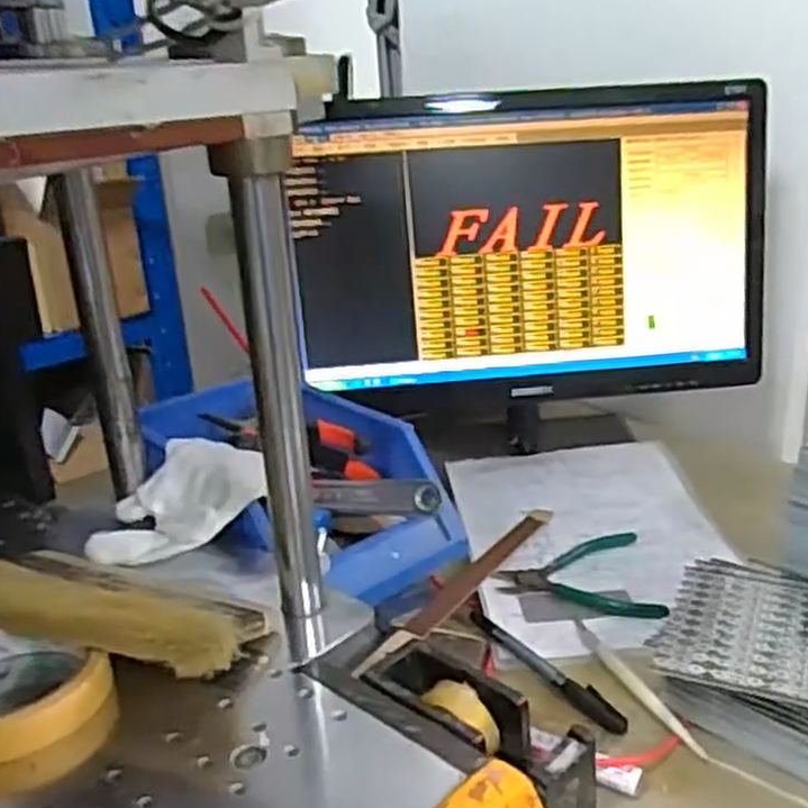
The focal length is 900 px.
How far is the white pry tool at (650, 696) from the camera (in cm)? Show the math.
Edges: (576, 626), (712, 762)
Actual span parallel to the image plane ≈ 12.4 cm
Apparent span = √((712 − 576)² + (762 − 626)²) = 192 px
Depth = focal length × actual span ÷ apparent span = 900 × 12.4 ÷ 192 = 58.1 cm
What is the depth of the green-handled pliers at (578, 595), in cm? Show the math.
Edges: (500, 573), (669, 613)
Actual span parallel to the image plane ≈ 13.4 cm
Apparent span = √((669 − 500)² + (613 − 573)²) = 174 px
Depth = focal length × actual span ÷ apparent span = 900 × 13.4 ÷ 174 = 69.3 cm
